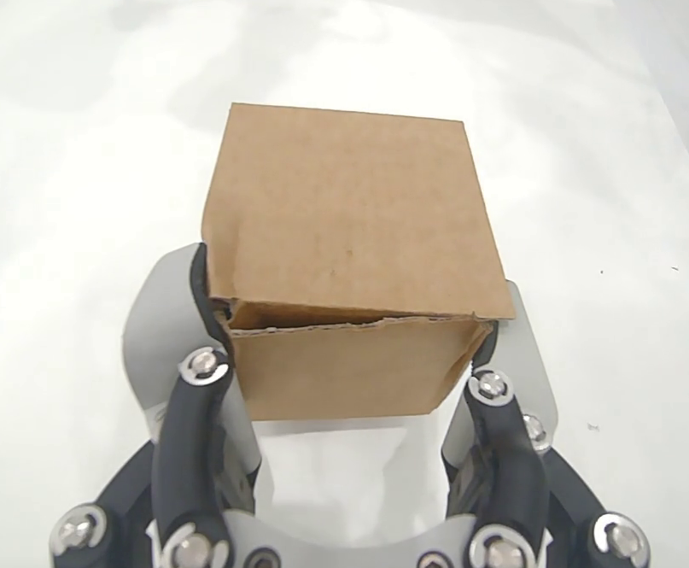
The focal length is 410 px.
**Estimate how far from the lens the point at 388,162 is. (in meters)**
approx. 0.127 m

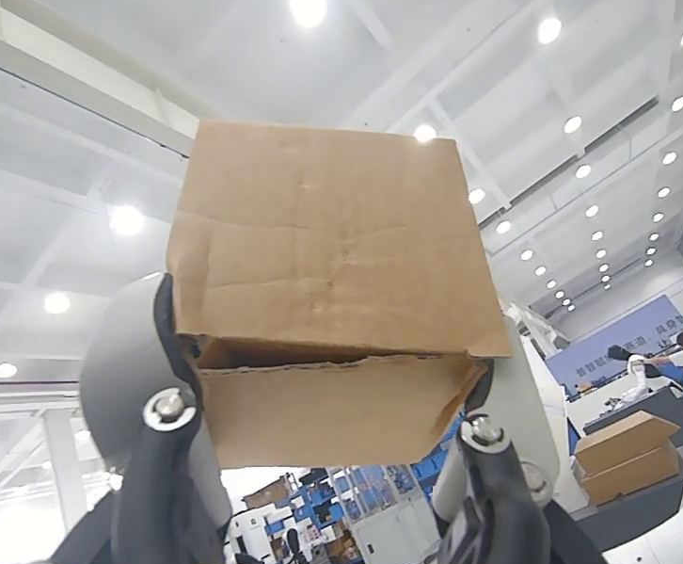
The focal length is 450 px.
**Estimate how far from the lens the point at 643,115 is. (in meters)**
approx. 7.595 m

